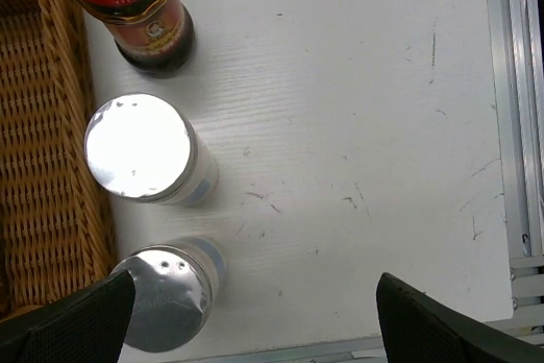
**Question:** Report the distance the red-lidded jar near (144, 14) lies ahead of the fingertips along the gripper's heading. Measure in centimetres.
**Answer:** 18.5

**Question:** Tool tip moves 34 cm along its heading. Still short of the wicker tray near (26, 230) afterwards? Answer yes or no.
**Answer:** no

**Question:** On which side, left or right, of the fingers is the wicker tray near (26, 230)?
**Answer:** left

**Question:** Align with the red-lidded jar near (144, 14): left or right?
**Answer:** left

